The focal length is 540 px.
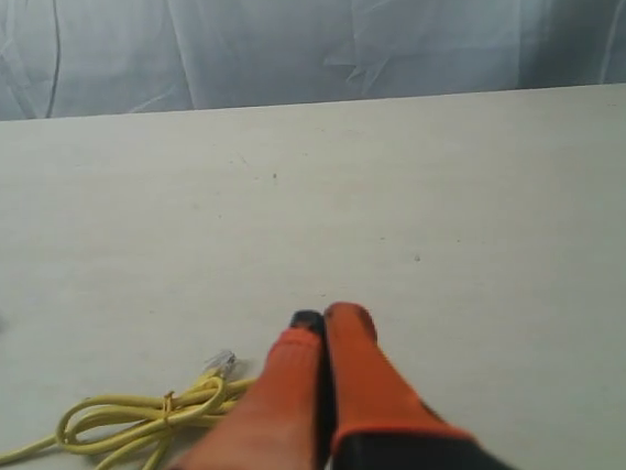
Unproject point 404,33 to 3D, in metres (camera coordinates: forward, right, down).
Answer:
(0.709, 0.121, -0.268)

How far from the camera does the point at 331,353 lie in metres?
0.097

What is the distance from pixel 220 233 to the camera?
45.8 centimetres

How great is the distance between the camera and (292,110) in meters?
0.647

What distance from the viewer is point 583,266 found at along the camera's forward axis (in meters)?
0.389

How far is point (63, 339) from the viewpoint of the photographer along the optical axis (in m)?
0.376

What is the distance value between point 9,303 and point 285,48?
1.582 feet

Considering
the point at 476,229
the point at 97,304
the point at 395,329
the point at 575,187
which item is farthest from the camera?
the point at 575,187

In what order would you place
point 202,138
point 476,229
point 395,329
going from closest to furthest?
1. point 395,329
2. point 476,229
3. point 202,138

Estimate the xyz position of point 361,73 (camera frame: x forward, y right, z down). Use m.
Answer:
(0.745, 0.067, -0.225)

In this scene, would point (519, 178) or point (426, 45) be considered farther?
point (426, 45)

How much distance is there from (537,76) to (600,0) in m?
0.113

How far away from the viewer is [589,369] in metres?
0.322

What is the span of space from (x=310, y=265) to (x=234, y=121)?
0.935ft

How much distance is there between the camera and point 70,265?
0.441 metres

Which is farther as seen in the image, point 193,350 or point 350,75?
point 350,75

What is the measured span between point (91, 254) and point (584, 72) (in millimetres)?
652

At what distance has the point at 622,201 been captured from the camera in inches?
17.54

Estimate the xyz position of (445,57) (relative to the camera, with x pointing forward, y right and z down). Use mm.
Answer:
(722, 178, -240)

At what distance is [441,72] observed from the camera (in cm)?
73.4

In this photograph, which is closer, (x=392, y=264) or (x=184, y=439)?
(x=184, y=439)

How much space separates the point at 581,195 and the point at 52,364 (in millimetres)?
423

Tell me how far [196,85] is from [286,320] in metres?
0.511
